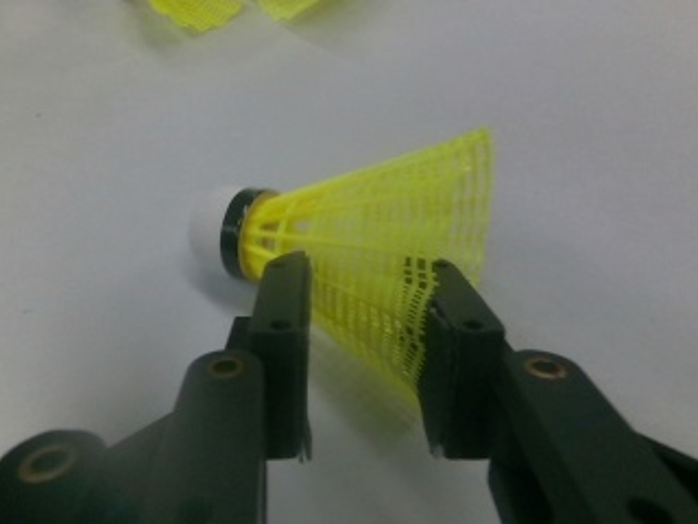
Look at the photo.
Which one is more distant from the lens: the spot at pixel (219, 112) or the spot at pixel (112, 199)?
The spot at pixel (219, 112).
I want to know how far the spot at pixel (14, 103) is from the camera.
I'd estimate 18.7 centimetres.
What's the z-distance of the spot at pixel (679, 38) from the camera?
23.7 centimetres, roughly.
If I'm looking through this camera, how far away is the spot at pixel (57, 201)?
15.7 centimetres or so.
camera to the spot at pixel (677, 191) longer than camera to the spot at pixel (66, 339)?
Yes.
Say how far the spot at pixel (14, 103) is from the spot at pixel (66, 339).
Roughly 12.2 centimetres in a straight line.
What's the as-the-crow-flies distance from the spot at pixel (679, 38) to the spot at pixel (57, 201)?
It's about 28.4 centimetres.
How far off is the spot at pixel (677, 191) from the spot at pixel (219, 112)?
17.3 centimetres
